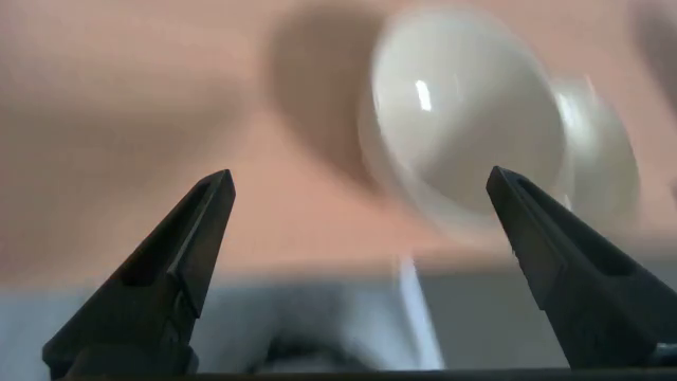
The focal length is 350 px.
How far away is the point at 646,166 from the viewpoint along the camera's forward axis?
1.298 feet

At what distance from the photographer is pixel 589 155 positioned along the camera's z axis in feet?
1.121

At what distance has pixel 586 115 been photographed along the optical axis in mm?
341

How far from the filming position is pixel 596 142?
34.0 centimetres

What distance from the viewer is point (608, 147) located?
1.106 ft
